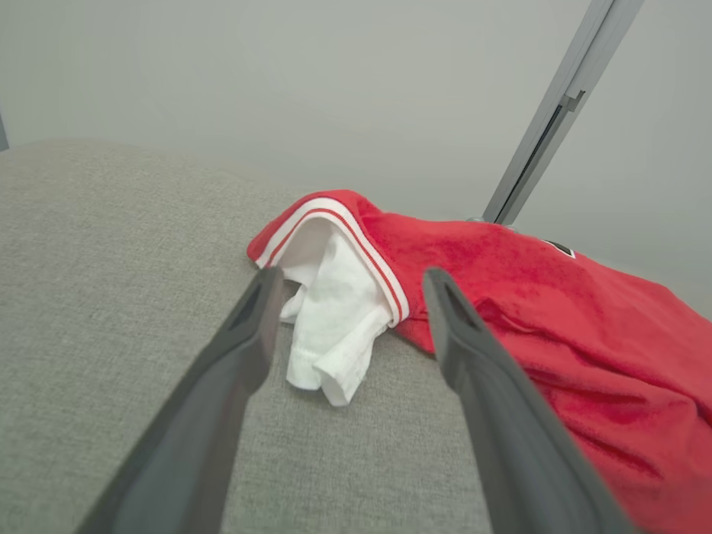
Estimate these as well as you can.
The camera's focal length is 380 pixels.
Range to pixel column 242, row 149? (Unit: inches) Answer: roughly 26.5 in
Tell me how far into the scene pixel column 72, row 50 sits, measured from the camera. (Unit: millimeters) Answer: roughly 594 mm
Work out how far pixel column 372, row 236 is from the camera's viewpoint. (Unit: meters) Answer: roughly 0.212 m
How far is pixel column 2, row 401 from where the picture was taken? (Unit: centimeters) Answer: roughly 16.2 cm
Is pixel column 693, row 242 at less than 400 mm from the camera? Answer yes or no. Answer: no
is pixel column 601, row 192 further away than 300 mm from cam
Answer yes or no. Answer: yes
